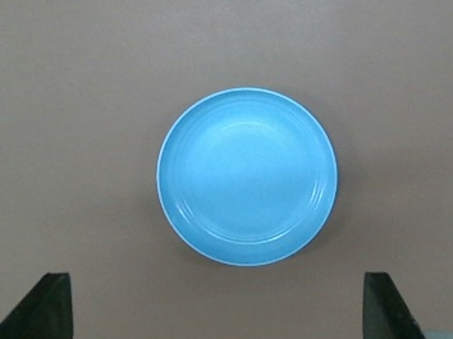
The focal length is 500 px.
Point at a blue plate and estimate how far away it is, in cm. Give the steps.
Pixel: (247, 164)
Opposite edges: (158, 177), (337, 177)
Apparent size = 337 - 158 = 179 px
True size ~ 19.8 cm
Depth = focal length * true size / apparent size = 500 * 19.8 / 179 = 55.3 cm
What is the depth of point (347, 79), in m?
0.559
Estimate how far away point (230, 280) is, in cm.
57.0
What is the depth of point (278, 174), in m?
0.558
